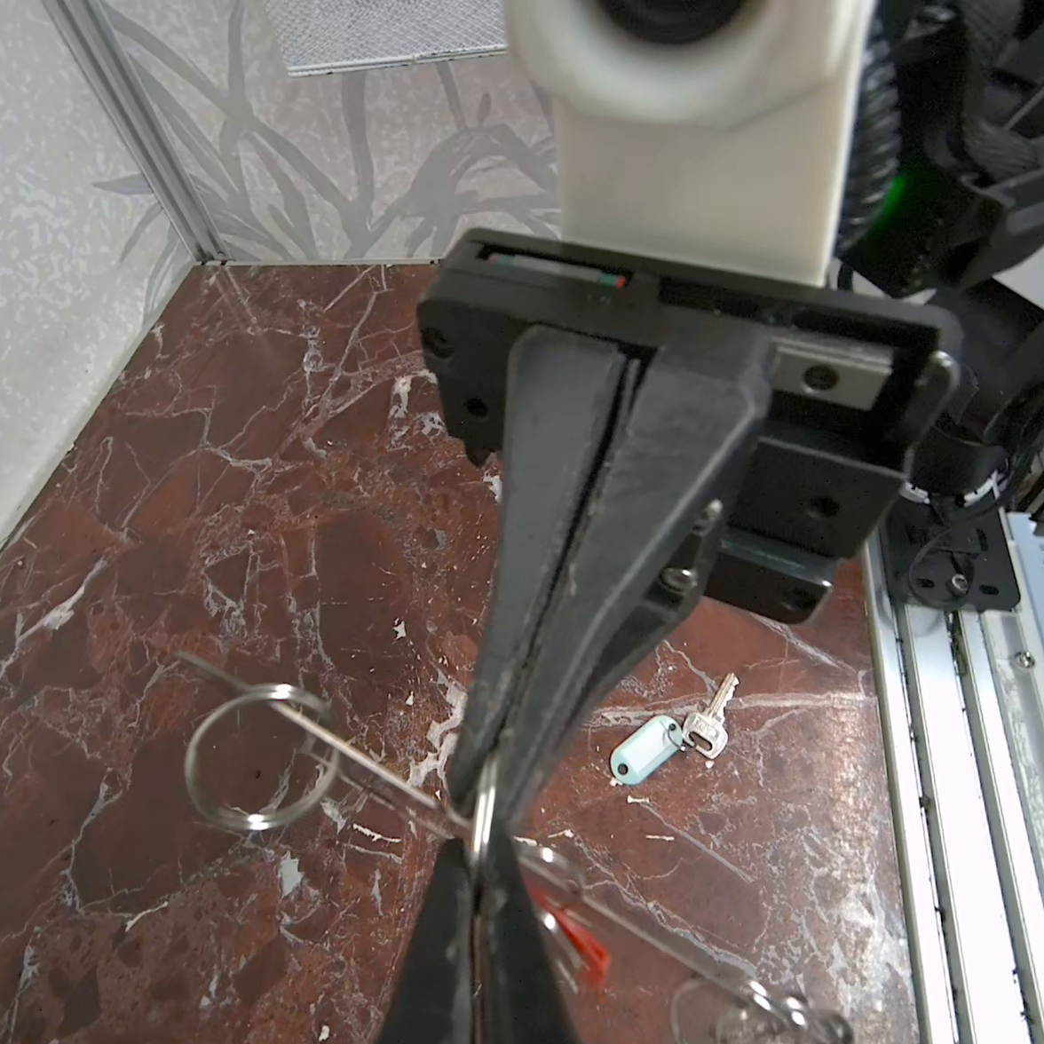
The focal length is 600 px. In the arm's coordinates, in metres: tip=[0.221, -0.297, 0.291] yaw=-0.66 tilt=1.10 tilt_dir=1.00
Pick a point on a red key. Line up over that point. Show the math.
Red key: at (577, 942)
Where the gripper would land: (570, 956)
Gap right in the picture ≈ 0.004 m
Gap up in the picture ≈ 0.006 m
Picture right, in the arm's axes = (cos(yaw), sin(yaw)) = (cos(-0.66), sin(-0.66)) = (0.790, -0.613)
Picture up, in the arm's axes = (-sin(yaw), cos(yaw)) = (0.613, 0.790)
Move = gap right × picture right + gap up × picture up = 0.004 × (0.790, -0.613) + 0.006 × (0.613, 0.790) = (0.007, 0.002) m
New position = tip + move = (0.221, -0.297) + (0.007, 0.002) = (0.228, -0.295) m
Distance to move = √(0.007² + 0.002²) = 0.007 m
Lined up to begin with (within 0.02 m)? 0.007 < 0.02, so yes
